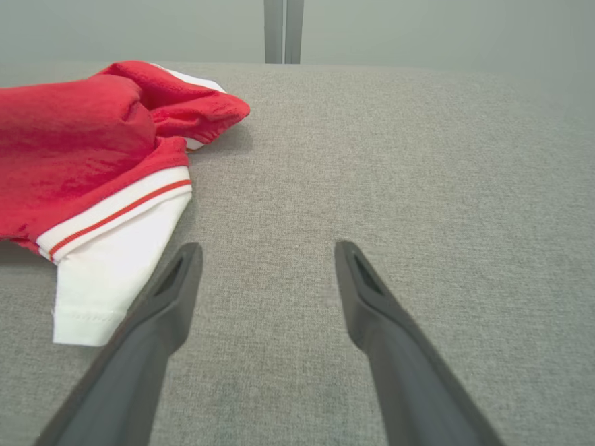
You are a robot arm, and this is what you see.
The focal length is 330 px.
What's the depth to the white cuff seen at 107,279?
160 millimeters
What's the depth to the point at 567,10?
623 millimeters
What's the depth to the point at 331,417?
155 millimeters
